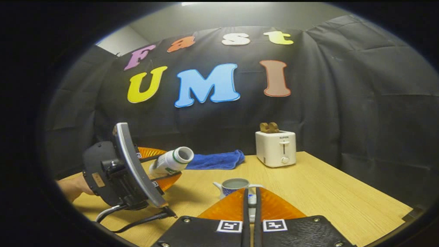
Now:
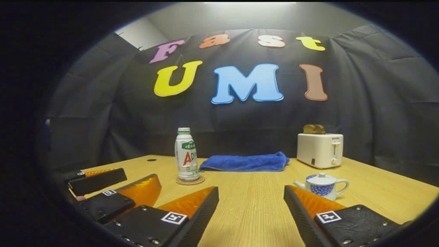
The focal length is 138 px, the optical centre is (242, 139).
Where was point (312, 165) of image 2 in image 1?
[264, 163]
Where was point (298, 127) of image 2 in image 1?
[257, 125]
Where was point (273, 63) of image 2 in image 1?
[232, 62]
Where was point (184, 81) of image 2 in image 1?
[152, 87]
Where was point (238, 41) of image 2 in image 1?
[203, 43]
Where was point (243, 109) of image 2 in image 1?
[204, 111]
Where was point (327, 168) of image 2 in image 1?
[278, 166]
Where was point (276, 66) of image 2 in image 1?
[235, 65]
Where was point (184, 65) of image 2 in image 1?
[151, 72]
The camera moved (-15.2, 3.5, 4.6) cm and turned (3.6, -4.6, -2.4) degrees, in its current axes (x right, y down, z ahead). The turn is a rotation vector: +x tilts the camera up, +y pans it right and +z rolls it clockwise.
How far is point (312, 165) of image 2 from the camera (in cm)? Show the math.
Match in image 1: (264, 163)
Lens distortion: too large to triangulate
Depth by eye ~ 49.9 cm
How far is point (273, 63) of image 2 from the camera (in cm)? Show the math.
Match in image 1: (232, 62)
Lens distortion: too large to triangulate
Depth by eye ~ 65.9 cm
